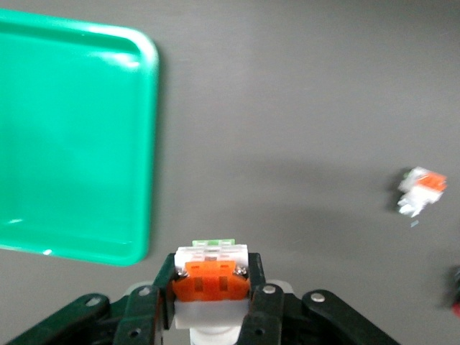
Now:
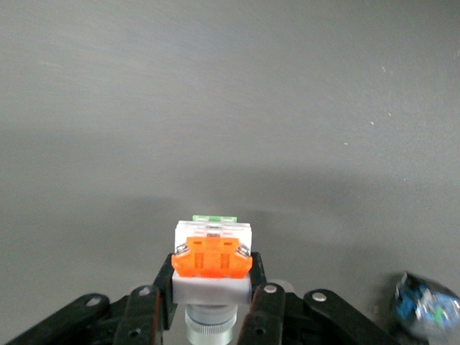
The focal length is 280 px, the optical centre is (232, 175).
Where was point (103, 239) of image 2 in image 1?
[327, 186]
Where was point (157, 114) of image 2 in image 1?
[367, 115]
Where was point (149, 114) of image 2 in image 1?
[363, 115]
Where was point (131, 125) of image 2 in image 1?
[352, 121]
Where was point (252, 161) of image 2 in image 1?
[418, 140]
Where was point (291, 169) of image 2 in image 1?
[441, 144]
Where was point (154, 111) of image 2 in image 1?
[366, 113]
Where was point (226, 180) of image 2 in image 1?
[402, 151]
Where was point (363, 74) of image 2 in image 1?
out of view
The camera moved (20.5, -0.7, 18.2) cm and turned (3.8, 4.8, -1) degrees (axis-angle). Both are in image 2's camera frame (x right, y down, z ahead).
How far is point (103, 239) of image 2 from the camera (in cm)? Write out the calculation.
Same point in image 1: (327, 186)
Lens distortion: small
Without the rotation = (327, 186) rotated by (-3.8, -4.8, 1) degrees = (302, 206)
Disparity in x = 302 - 103 = 199 px
Pixels from centre = 302 - 232 = 70 px
Depth = (focal length * move right - pixels from centre * move ahead) / disparity = (280 * 20.5 - 70 * 18.2) / 199 = (5740 - 1274) / 199 = 4466 / 199 = 22.4 cm
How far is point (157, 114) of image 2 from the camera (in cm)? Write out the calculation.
Same point in image 1: (367, 115)
Lens distortion: small
Without the rotation = (367, 115) rotated by (-3.8, -4.8, 1) degrees = (339, 138)
Disparity in x = 339 - 157 = 182 px
Pixels from centre = 339 - 232 = 107 px
Depth = (focal length * move right - pixels from centre * move ahead) / disparity = (280 * 20.5 - 107 * 18.2) / 182 = (5740 - 1947.4) / 182 = 3792.6 / 182 = 20.8 cm
